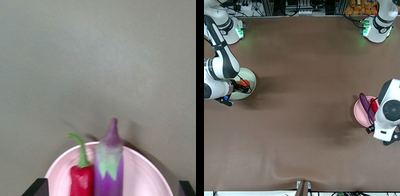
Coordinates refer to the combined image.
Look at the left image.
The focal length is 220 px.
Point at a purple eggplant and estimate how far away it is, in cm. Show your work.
Pixel: (108, 192)
Opposite edges: (94, 180), (122, 181)
Size in the image = √((122 − 94)² + (181 − 180)²) = 28 px
Real size ≈ 3.5 cm
Distance from the camera = focal length × real size / size in the image = 220 × 3.5 / 28 = 27.5 cm
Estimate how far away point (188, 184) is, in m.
0.143
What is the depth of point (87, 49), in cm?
32.1
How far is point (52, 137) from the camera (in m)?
0.344
